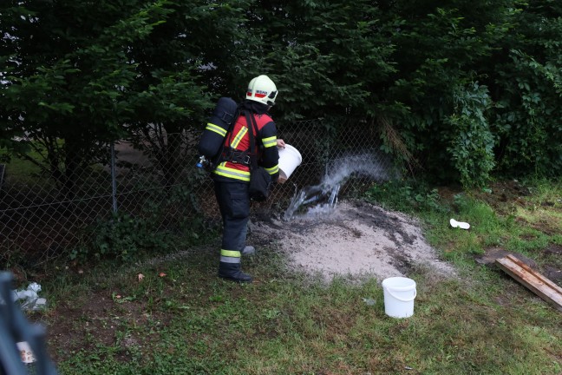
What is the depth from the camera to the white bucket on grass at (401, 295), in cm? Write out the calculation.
Opposite edges: (399, 276), (399, 318)
Physical size parallel to the image plane: about 33.9 cm
Apparent size = 318 - 276 = 42 px
Focal length: about 540 px
Distance from the camera = focal length * physical size / apparent size = 540 * 33.9 / 42 = 435.9 cm
